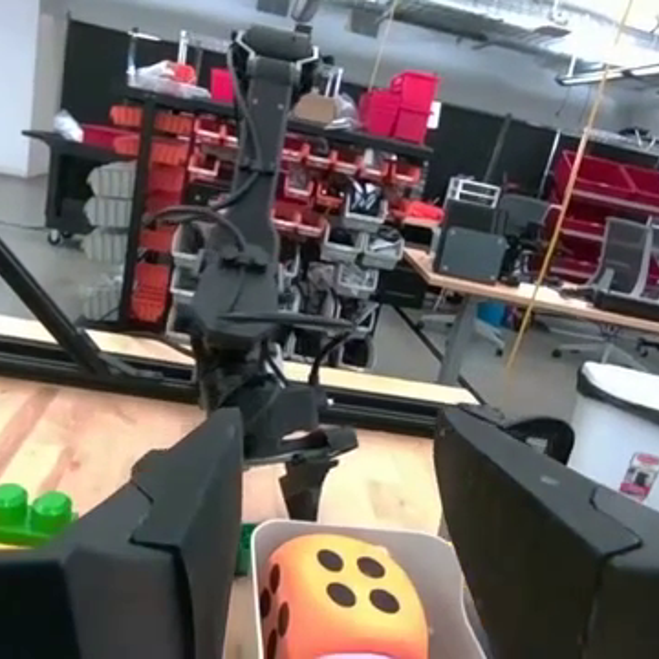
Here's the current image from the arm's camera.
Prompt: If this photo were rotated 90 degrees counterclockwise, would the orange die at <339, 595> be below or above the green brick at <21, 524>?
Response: above

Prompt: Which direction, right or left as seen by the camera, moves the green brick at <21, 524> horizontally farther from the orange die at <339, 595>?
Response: left

